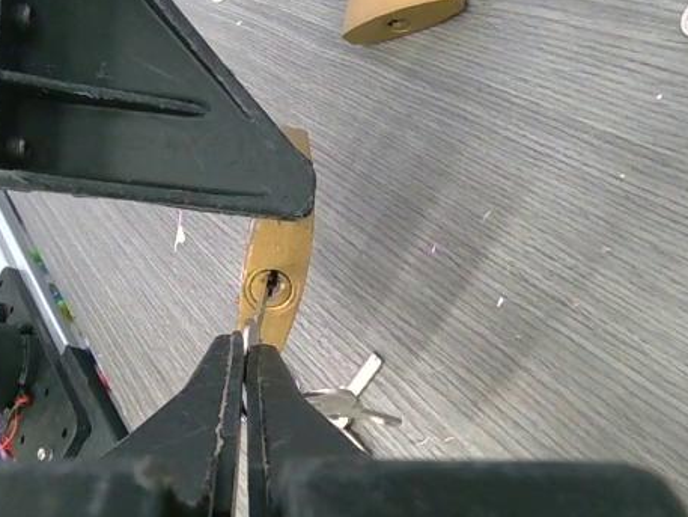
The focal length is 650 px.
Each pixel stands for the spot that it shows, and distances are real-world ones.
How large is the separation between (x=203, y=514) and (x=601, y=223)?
19.2 centimetres

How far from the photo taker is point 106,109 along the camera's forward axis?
0.153 meters

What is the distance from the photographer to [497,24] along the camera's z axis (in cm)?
25.9

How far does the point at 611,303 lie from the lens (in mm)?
206

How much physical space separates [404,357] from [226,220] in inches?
5.36

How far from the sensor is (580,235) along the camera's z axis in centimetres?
21.7

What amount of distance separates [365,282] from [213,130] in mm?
122

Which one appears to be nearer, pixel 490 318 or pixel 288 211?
pixel 288 211

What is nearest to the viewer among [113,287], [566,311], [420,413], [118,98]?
[118,98]

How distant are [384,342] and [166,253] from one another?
0.166 m

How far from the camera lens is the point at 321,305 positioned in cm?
28.0

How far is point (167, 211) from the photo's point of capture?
377 mm

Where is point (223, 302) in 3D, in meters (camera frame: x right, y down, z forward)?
(-0.061, 0.022, 0.322)

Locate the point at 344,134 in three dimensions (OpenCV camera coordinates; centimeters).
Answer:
(-0.1, -5.5, 29.7)

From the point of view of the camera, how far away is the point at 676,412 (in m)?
0.188

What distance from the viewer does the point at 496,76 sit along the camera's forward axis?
254mm

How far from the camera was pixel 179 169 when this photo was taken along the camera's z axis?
6.25 inches

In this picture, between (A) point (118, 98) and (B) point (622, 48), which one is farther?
(B) point (622, 48)

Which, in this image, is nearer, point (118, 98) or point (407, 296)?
point (118, 98)

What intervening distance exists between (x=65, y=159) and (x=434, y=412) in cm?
15.0

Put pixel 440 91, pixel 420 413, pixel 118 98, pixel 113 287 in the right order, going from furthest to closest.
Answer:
pixel 113 287 > pixel 440 91 > pixel 420 413 > pixel 118 98

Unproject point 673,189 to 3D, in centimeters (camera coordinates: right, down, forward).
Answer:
(9.5, -2.0, 20.4)

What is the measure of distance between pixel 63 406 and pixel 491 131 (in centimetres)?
29.5
